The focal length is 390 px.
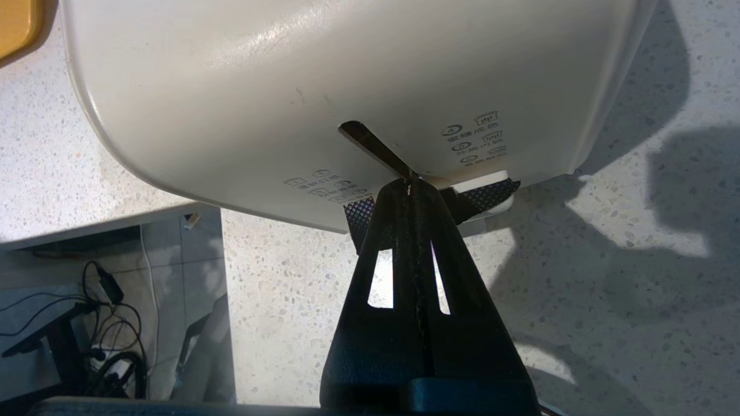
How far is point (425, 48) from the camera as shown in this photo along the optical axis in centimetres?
7.1

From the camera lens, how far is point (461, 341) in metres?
0.076

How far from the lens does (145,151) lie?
90 millimetres

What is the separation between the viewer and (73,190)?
1.109 ft

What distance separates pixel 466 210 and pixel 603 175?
9.7cm

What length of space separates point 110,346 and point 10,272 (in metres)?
0.519

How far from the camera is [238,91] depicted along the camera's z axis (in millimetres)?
79

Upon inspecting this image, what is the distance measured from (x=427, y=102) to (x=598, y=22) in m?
0.033

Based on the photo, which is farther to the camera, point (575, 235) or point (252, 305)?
point (252, 305)

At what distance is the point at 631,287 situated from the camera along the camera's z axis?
0.189 meters

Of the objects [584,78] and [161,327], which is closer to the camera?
[584,78]

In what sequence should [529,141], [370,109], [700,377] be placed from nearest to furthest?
1. [370,109]
2. [529,141]
3. [700,377]

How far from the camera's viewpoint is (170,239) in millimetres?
1438

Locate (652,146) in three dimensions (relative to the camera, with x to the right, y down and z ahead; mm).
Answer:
(137, -30, 190)

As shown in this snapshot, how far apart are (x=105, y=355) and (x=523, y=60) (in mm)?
1834

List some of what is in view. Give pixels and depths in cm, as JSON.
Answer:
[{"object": "lever", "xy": [480, 182], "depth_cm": 14.1}]

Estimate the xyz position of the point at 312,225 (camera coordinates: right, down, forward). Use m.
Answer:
(-0.024, 0.007, 0.164)

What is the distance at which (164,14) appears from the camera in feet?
0.258
